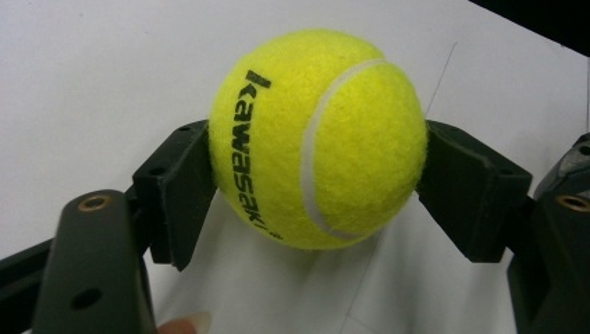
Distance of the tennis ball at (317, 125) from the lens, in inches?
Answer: The tennis ball at (317, 125) lies at roughly 2.5 in from the camera.
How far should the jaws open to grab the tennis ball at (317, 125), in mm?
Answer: The real-world width of the tennis ball at (317, 125) is close to 55 mm.
